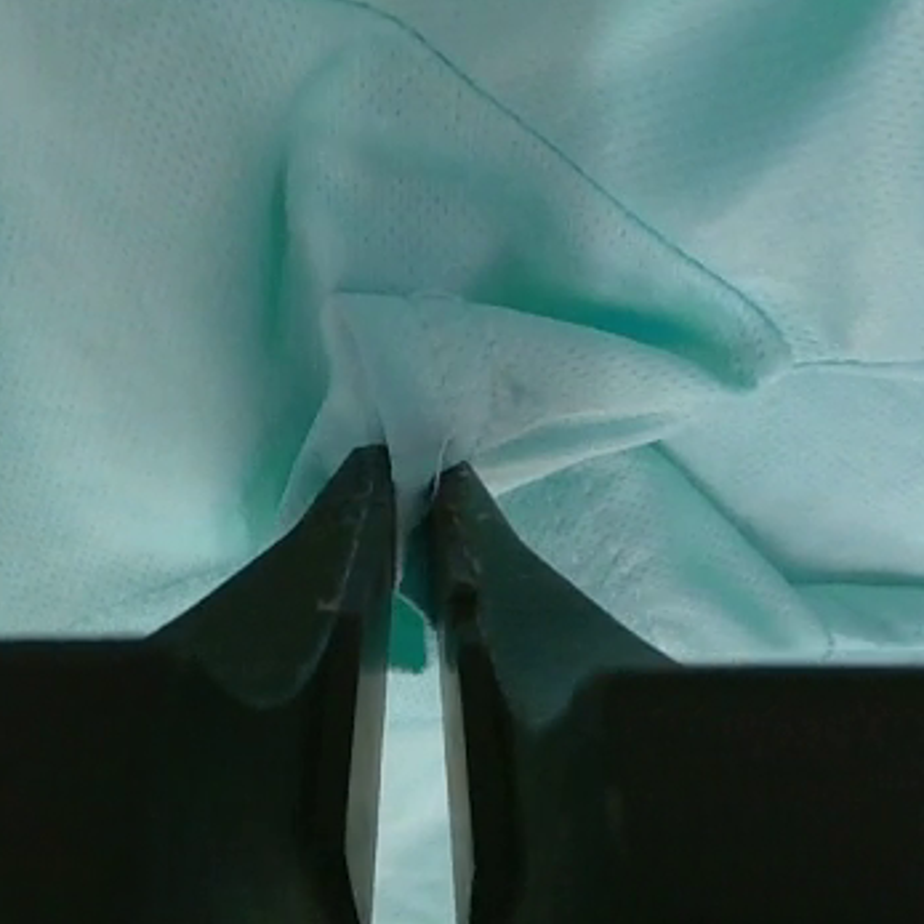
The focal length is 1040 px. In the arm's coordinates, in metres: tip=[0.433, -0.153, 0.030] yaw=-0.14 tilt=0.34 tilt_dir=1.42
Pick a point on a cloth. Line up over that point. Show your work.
Cloth: at (451, 376)
Spot straight below the gripper: (414, 477)
Error right in the picture ≈ 0.004 m
Error up in the picture ≈ 0.013 m
Picture right, in the arm's axes = (cos(yaw), sin(yaw)) = (cos(-0.14), sin(-0.14)) = (0.990, -0.140)
Picture up, in the arm's axes = (-sin(yaw), cos(yaw)) = (0.140, 0.990)
Move = error right × picture right + error up × picture up = 0.004 × (0.990, -0.140) + 0.013 × (0.140, 0.990) = (0.006, 0.012) m
Target = tip + move = (0.433, -0.153) + (0.006, 0.012) = (0.439, -0.141) m
Distance to move = √(0.006² + 0.012²) = 0.013 m
Already lined up (within 0.02 m)? 0.013 < 0.02, so yes
